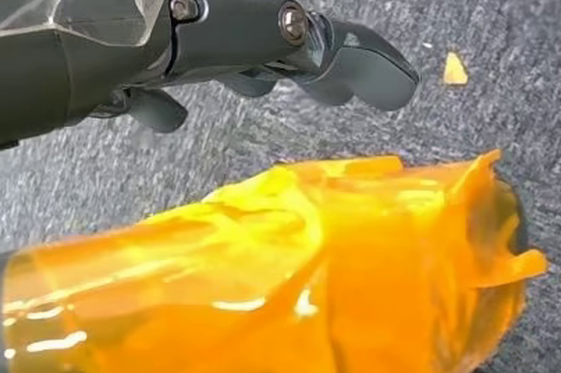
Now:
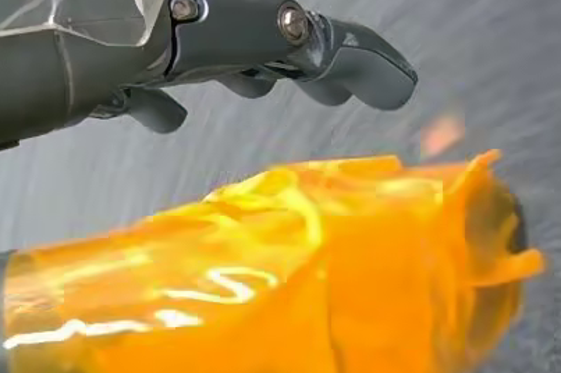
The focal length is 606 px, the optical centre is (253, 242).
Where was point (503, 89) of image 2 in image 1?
[527, 32]
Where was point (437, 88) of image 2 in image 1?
[460, 17]
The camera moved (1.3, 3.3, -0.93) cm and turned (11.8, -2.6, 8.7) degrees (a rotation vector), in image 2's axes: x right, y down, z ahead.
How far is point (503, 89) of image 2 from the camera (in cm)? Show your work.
Match in image 1: (527, 32)
Lens distortion: small
With the camera's turn undone = (527, 32) rotated by (-11.8, 2.6, -8.7) degrees = (520, 122)
Disparity in y = 122 - 89 = 33 px
Pixels from centre = 122 - 242 = -120 px
Depth = (focal length * move down - pixels from centre * move ahead) / disparity = (606 * 3.3 - (-120) * (-0.93)) / 33 = (1999.8 - 111.6) / 33 = 1888.2 / 33 = 57.2 cm
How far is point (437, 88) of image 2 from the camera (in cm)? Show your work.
Match in image 1: (460, 17)
Lens distortion: small
With the camera's turn undone = (460, 17) rotated by (-11.8, 2.6, -8.7) degrees = (452, 119)
Disparity in y = 119 - 88 = 31 px
Pixels from centre = 119 - 242 = -123 px
Depth = (focal length * move down - pixels from centre * move ahead) / disparity = (606 * 3.3 - (-123) * (-0.93)) / 31 = (1999.8 - 114.39) / 31 = 1885.41 / 31 = 60.8 cm
